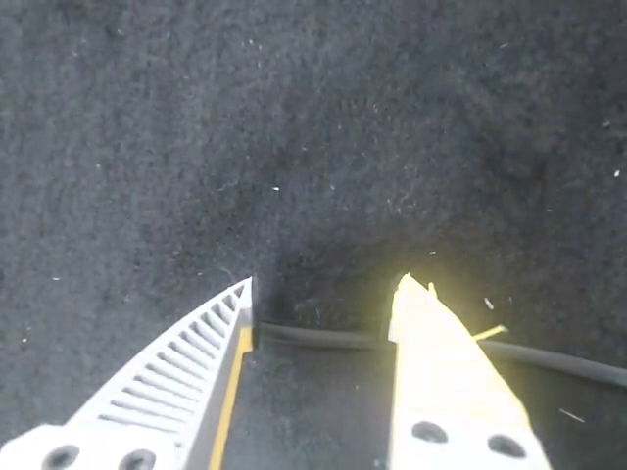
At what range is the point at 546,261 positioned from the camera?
0.123 m

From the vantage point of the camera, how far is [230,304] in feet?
0.371

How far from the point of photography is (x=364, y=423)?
0.425 ft

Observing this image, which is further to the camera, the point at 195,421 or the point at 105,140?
the point at 105,140

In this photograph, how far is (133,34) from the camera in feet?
0.423

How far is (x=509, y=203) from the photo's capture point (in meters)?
0.123

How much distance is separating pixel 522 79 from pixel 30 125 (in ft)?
0.463

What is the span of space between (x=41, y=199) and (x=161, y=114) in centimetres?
4.5

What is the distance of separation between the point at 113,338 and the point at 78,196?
0.044m

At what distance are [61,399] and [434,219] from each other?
0.124 metres

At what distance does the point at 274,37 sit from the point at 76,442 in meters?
0.107

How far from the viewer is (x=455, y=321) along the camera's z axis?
0.101 m

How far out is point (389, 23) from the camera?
0.404 ft

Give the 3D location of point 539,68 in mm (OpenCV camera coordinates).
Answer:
(64, -43, 121)

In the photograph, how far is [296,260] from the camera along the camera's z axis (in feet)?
0.423

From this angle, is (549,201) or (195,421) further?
(549,201)

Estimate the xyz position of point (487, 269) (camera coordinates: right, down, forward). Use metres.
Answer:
(0.052, 0.011, 0.125)

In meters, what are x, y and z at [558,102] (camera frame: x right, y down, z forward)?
(0.069, -0.034, 0.121)

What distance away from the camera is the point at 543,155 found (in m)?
0.122

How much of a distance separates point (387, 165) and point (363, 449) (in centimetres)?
8.2

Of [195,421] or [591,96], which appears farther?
[591,96]
